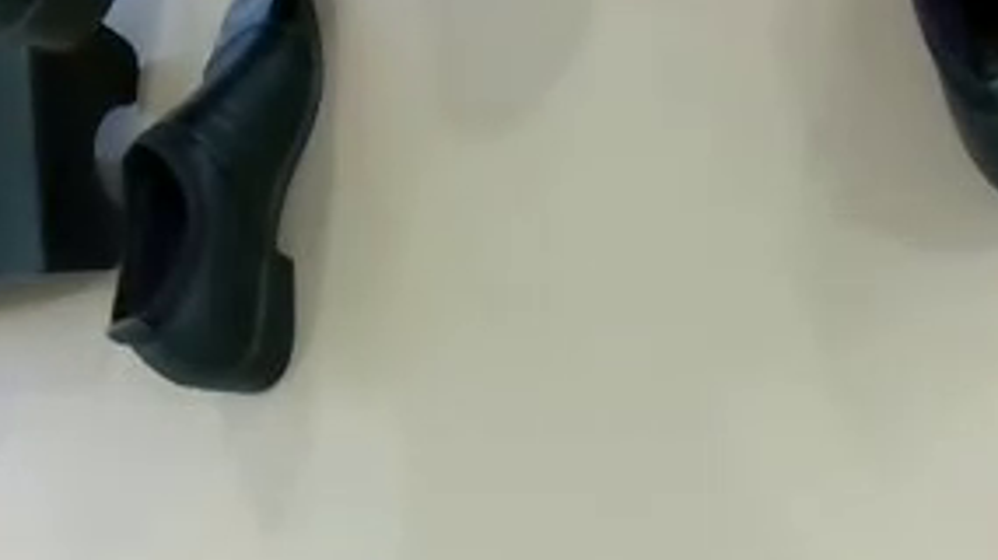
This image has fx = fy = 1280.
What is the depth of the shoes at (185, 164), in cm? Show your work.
Physical size ~ 9.2 cm
Edge pixels: (124, 157), (291, 176)
Size in the image = sqrt((291 - 124)**2 + (176 - 157)**2) = 168 px
Depth = focal length * physical size / size in the image = 1280 * 9.2 / 168 = 70.1 cm
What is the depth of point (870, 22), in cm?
52.7
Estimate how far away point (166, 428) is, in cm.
74.3
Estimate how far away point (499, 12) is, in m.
0.65
